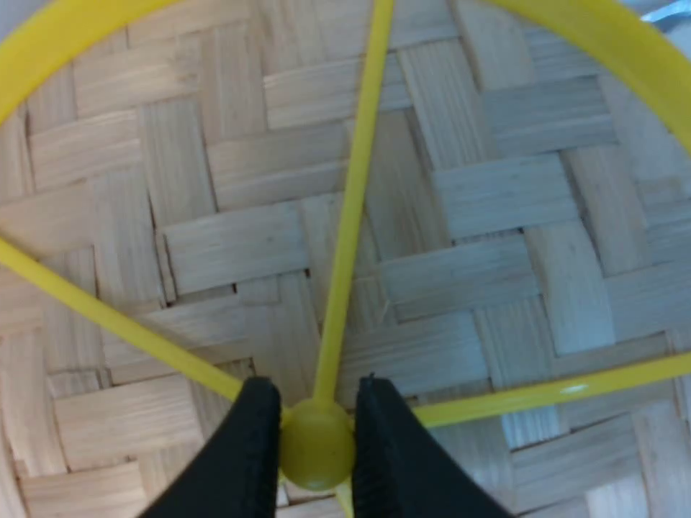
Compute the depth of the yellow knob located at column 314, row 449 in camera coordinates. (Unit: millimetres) 108
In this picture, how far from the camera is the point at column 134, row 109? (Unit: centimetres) 13
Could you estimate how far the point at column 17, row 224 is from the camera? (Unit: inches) 5
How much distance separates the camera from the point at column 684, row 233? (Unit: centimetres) 13
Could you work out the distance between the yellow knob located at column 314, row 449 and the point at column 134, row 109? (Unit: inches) 3
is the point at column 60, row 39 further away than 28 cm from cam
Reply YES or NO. NO
